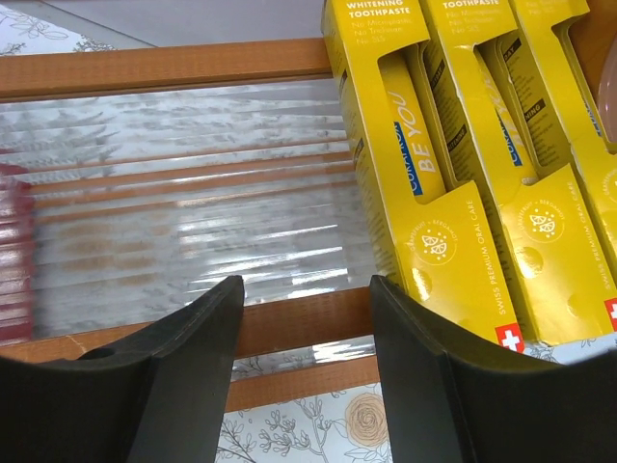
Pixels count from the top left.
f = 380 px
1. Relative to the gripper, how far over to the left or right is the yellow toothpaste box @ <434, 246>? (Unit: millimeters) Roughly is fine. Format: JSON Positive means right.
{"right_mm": 44}
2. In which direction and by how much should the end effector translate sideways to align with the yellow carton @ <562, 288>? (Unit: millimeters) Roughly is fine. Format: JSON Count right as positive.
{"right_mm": 89}
